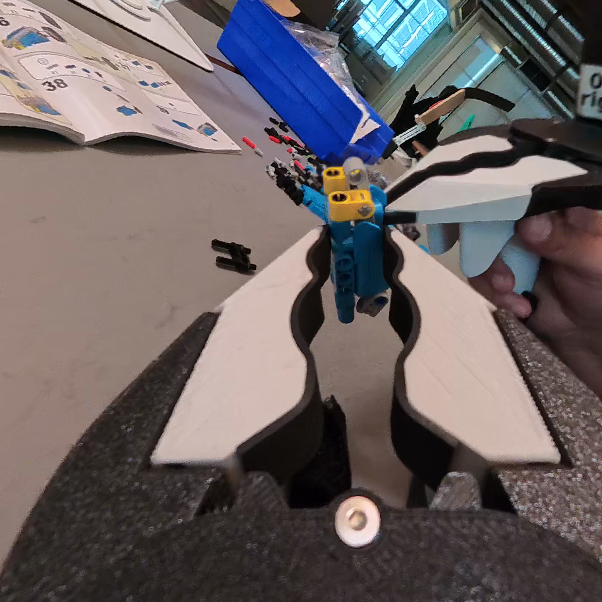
Measured in 3D, the distance from point (x=105, y=251) to point (x=447, y=318) is 18.6 cm.
From the lens, point (x=148, y=437) is about 7.3 cm away.
The range from the camera to point (x=447, y=318) is 8.8 cm.
In this photo, of point (x=449, y=267) and point (x=105, y=251), the more distant one is point (x=449, y=267).
